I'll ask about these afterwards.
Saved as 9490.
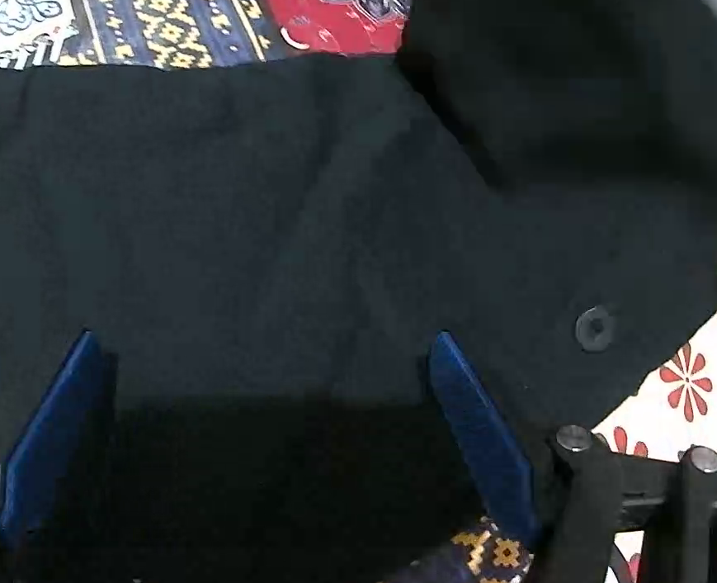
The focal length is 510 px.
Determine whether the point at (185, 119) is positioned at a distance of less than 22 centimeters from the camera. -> Yes.
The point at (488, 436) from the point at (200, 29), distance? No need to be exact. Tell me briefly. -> Around 21 centimeters, point to point.
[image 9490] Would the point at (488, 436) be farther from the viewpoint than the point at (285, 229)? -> No.
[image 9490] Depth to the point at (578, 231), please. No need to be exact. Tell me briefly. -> 20 centimeters or so.
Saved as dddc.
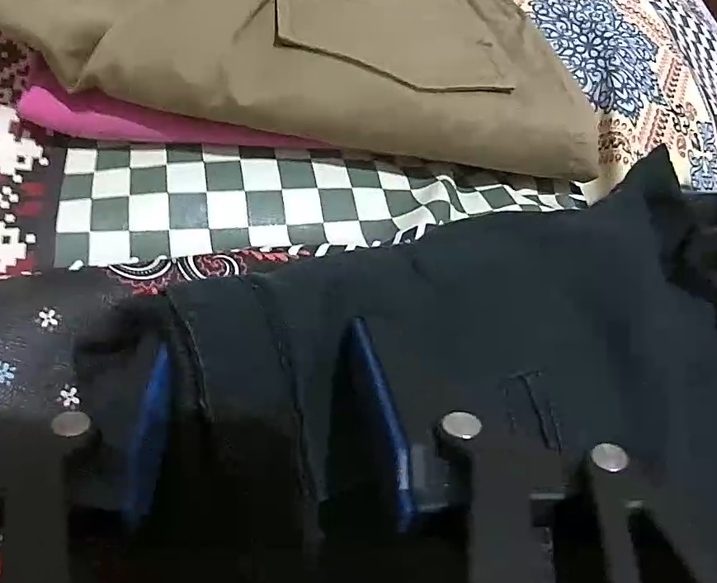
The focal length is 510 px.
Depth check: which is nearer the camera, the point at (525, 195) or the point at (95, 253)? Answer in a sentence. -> It looks like the point at (95, 253) is nearer.
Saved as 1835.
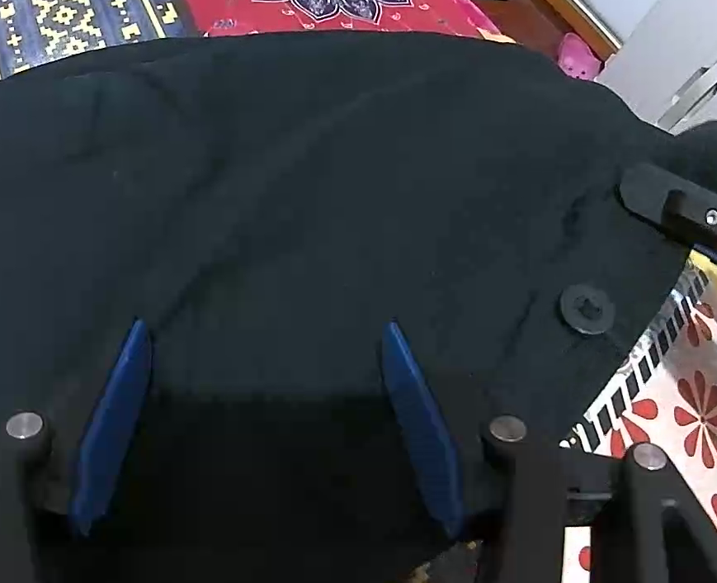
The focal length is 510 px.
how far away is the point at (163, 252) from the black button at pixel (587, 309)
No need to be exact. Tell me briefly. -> Somewhere around 14 centimeters.
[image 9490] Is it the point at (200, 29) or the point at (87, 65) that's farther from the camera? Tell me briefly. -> The point at (200, 29), by depth.
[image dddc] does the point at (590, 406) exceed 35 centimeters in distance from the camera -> No.
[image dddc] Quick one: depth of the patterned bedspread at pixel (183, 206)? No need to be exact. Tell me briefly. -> Maybe 18 centimeters.
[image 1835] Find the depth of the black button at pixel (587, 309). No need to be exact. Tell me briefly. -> Somewhere near 16 centimeters.
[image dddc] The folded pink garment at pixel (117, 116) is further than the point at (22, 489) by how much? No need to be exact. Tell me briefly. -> Approximately 11 centimeters.
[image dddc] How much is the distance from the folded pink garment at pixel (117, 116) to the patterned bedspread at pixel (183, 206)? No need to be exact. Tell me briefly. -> Estimated: 5 centimeters.
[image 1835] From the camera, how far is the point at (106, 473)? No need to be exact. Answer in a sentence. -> I'd estimate 8 centimeters.
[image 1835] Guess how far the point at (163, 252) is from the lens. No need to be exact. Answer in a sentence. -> The depth is 12 centimeters.
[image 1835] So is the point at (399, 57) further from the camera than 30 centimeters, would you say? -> No.
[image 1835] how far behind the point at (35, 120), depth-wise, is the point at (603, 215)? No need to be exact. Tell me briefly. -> 6 centimeters farther.
